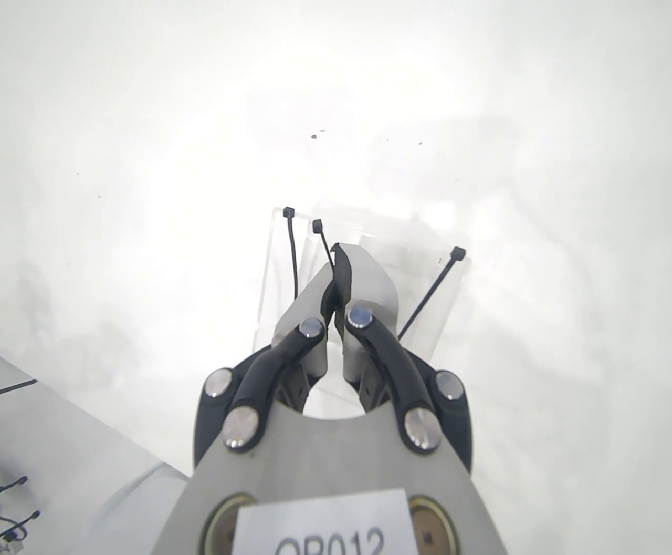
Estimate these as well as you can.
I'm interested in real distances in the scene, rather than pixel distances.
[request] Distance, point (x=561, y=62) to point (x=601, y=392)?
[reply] 0.169 m.
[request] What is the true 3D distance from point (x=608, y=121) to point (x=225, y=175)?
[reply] 0.203 m.
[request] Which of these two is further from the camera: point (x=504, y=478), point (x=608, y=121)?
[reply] Point (x=504, y=478).
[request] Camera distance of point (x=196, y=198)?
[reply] 0.169 m.
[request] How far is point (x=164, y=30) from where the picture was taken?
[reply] 0.144 m.
